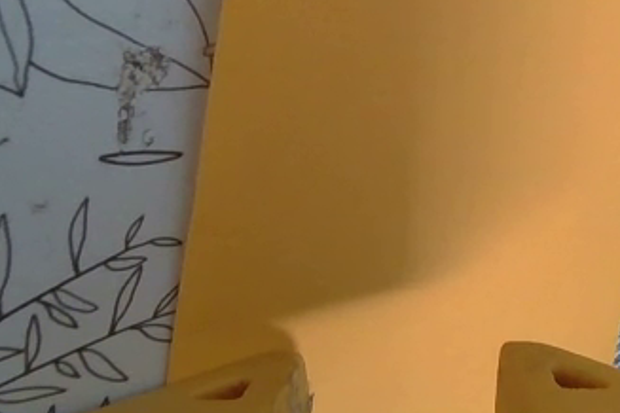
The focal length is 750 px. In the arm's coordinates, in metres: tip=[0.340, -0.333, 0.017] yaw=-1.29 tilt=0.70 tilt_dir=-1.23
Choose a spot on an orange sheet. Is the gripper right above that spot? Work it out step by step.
Orange sheet: pixel (486, 29)
Going straight down, the gripper lands at: (360, 351)
Error right in the picture: about 0.022 m
Error up in the picture: about 0.040 m
Picture right, in the arm's axes = (cos(yaw), sin(yaw)) = (cos(-1.29), sin(-1.29)) = (0.277, -0.961)
Picture up, in the arm's axes = (-sin(yaw), cos(yaw)) = (0.961, 0.277)
Move = error right * picture right + error up * picture up = 0.022 * (0.277, -0.961) + 0.040 * (0.961, 0.277) = (0.045, -0.010) m
Target = tip + move = (0.340, -0.333) + (0.045, -0.010) = (0.385, -0.343) m
Length of the move = sqrt(0.045^2 + (-0.010)^2) = 0.046 m
Lined up (within 0.02 m)? 0.046 >= 0.02, so no
